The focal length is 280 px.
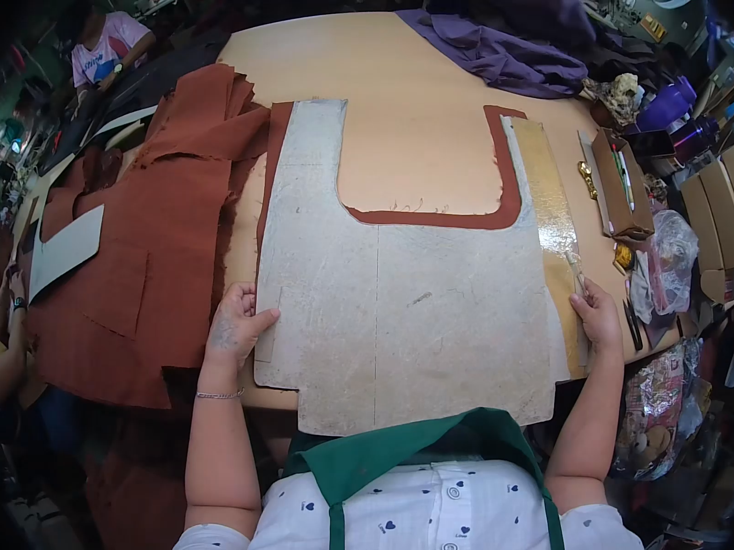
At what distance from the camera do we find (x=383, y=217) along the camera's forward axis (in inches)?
14.84

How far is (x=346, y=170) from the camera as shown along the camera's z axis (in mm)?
396

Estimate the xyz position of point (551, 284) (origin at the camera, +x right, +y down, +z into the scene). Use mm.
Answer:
(263, 12, 341)

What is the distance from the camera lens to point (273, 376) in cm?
32.4

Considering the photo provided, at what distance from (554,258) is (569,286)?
0.049 m

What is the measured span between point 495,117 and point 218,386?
592mm

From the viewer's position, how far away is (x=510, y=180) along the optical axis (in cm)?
39.1

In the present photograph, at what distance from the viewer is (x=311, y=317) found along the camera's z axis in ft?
1.125

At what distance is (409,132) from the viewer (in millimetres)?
415

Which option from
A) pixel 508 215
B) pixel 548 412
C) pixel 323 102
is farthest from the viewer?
pixel 323 102

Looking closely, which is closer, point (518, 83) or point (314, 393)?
point (314, 393)

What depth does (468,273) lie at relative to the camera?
35.6cm

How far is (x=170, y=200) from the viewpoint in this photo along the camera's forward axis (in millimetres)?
277

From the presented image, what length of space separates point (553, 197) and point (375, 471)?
0.452 metres

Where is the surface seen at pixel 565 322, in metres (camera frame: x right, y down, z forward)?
(0.280, 0.067, 0.325)

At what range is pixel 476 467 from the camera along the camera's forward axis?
0.201 m

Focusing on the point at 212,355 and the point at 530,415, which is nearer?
the point at 212,355

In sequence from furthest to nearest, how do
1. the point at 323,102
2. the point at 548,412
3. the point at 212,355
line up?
1. the point at 323,102
2. the point at 548,412
3. the point at 212,355

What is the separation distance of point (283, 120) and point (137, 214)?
0.285 meters

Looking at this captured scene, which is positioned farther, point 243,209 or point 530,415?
point 243,209

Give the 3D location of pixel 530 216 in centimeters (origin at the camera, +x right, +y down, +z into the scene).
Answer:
(24.7, -9.1, 37.3)

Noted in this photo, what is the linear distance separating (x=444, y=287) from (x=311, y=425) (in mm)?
245

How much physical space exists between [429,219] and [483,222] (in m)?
0.081
